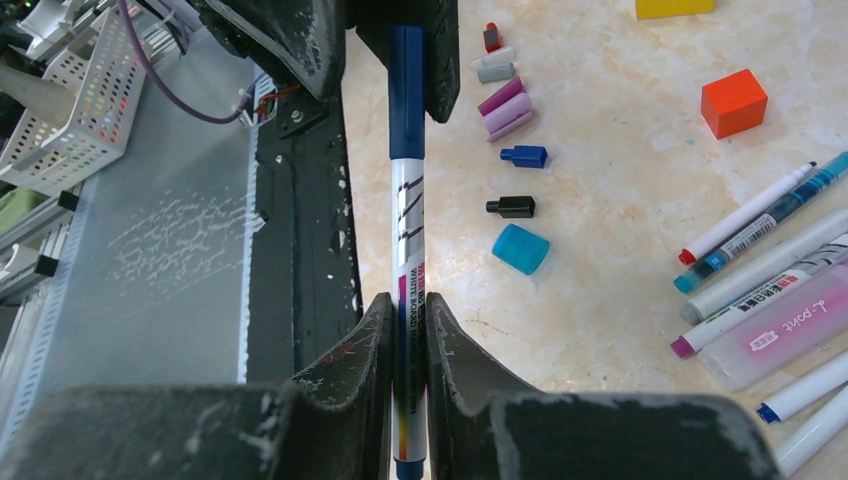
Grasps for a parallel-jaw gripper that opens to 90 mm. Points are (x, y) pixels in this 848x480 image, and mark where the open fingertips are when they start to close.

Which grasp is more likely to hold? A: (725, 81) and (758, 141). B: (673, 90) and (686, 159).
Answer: A

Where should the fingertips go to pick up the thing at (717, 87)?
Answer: [[688, 128], [774, 97]]

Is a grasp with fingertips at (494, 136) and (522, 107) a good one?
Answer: No

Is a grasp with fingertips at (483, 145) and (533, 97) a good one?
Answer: Yes

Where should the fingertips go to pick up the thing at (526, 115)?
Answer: [[475, 149], [547, 96]]

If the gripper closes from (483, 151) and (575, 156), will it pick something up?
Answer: Yes

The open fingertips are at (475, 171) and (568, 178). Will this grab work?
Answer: No

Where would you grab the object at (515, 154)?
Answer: [[517, 178], [531, 140]]

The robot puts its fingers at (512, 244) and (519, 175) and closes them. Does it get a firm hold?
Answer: No

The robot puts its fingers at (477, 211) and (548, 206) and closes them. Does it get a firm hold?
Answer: Yes

